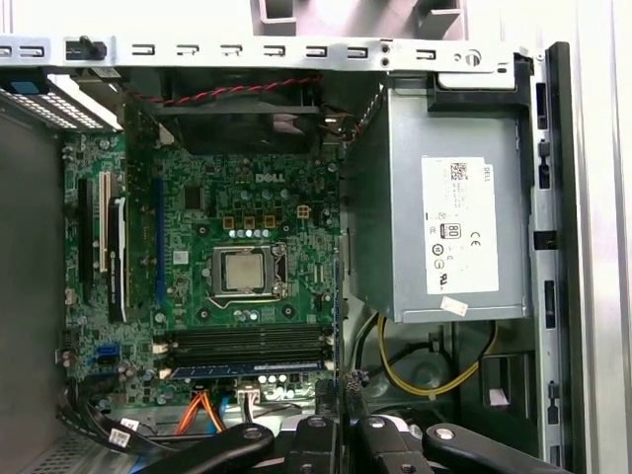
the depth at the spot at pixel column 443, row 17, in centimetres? About 35.0 cm from the camera.
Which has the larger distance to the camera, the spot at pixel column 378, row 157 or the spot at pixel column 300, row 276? The more distant is the spot at pixel column 300, row 276.
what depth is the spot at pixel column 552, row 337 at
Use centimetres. About 21.7 cm.
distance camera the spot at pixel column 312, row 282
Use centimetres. I'd say 35.9 cm.
